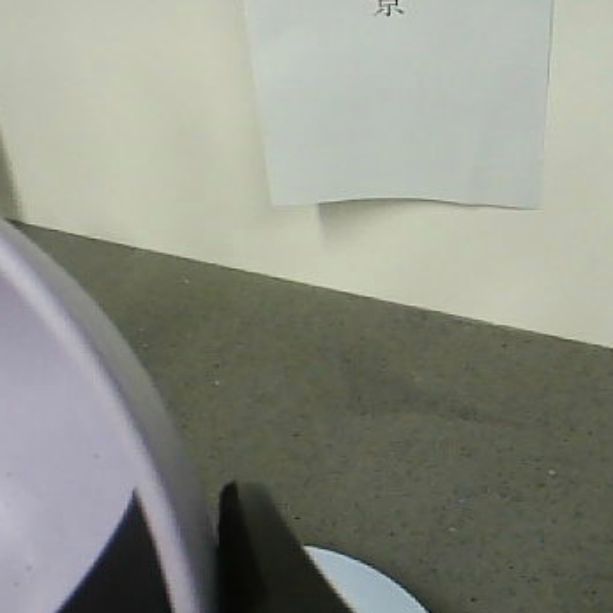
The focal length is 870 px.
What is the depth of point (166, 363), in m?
0.776
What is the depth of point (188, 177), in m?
0.848
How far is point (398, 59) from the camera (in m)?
0.612
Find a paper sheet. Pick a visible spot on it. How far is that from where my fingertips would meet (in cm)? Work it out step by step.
Where the fingertips would meet: pixel (205, 546), depth ≈ 12.0 cm
Paper sheet: pixel (400, 46), depth ≈ 60.7 cm
Forward = object depth − fingertip depth = 60.7 − 12.0 = 48.7 cm
Right of the fingertips ≈ 13.6 cm
Down from the fingertips ≈ -22.7 cm
Distance = √(forward² + right² + down²) = √(48.7² + 13.6² + (-22.7)²) = 55.4 cm
